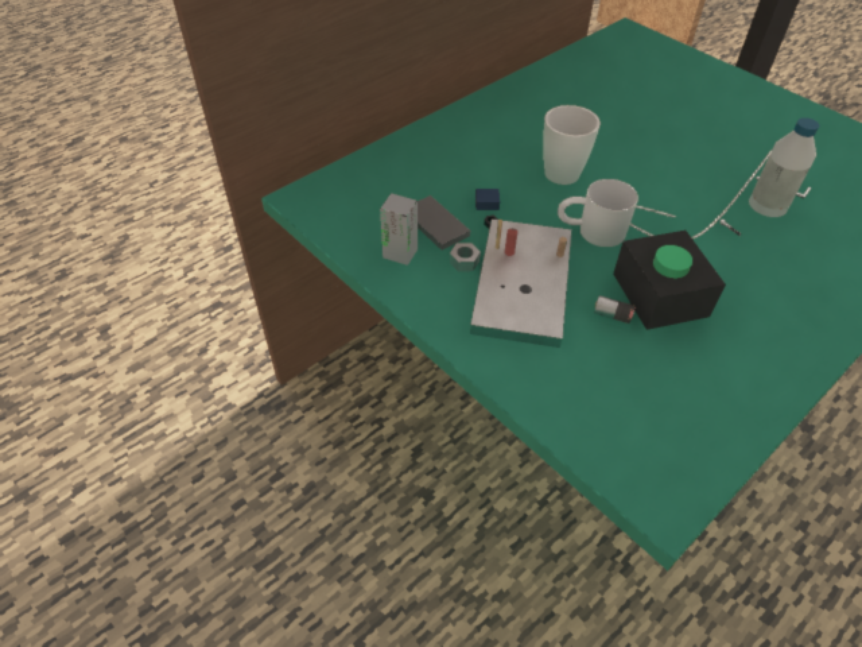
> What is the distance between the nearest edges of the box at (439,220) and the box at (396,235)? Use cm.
2.8
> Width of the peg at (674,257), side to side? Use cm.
4.8
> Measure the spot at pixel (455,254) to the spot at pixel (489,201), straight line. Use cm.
13.6
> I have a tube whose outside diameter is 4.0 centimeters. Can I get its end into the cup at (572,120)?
Yes
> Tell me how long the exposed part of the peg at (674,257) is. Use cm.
1.5
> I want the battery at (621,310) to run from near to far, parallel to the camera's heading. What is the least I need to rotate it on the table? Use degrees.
69
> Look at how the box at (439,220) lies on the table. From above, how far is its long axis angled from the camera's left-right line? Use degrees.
54
